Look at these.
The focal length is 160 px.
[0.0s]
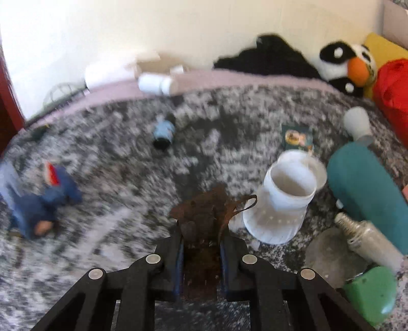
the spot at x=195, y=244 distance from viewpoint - 10 cm
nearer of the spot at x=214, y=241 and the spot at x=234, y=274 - The spot at x=234, y=274
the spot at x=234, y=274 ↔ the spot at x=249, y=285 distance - 1 cm
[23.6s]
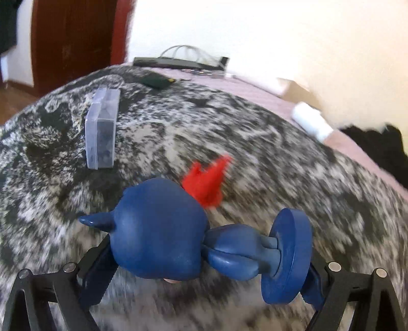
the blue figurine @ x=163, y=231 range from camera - 6 cm
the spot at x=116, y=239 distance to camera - 6 cm
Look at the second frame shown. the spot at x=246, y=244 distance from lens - 6 cm
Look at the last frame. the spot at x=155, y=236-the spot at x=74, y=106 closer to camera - The spot at x=155, y=236
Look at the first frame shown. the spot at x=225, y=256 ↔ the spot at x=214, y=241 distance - 2 cm
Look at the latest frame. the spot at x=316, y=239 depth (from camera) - 13 cm
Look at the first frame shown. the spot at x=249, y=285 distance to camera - 6 cm
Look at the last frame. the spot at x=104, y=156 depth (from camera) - 13 cm
